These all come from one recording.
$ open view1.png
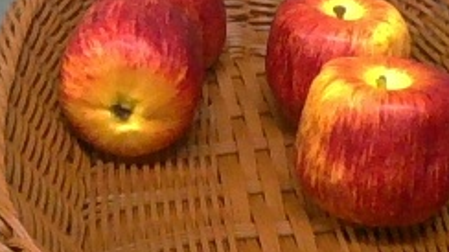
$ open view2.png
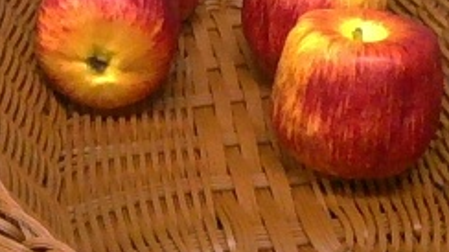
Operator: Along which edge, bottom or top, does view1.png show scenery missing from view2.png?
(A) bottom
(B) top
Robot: (B) top
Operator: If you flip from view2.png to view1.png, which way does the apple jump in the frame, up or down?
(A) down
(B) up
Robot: (A) down
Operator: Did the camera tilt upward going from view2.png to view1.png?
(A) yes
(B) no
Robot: (A) yes
